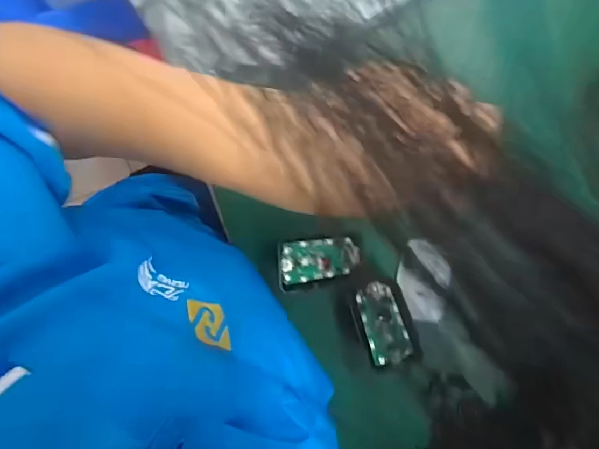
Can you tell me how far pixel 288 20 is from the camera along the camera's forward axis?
0.296m

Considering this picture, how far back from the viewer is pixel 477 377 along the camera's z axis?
55.3 cm

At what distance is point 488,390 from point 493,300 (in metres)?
0.123

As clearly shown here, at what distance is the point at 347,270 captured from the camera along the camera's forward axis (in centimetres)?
34.4

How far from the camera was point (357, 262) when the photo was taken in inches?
13.33

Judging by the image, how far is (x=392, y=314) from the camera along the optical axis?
0.344 metres

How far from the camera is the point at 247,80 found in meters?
0.326

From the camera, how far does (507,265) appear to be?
611 millimetres

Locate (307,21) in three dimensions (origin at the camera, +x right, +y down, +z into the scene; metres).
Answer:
(0.006, -0.145, 0.295)

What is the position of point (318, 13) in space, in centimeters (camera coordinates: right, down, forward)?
(1.3, -14.9, 29.1)

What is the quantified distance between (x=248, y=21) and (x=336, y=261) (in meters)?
0.190

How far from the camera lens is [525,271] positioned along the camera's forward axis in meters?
0.599

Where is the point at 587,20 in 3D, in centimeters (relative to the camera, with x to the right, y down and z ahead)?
(38.0, -27.1, 55.9)

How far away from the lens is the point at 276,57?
1.016 feet
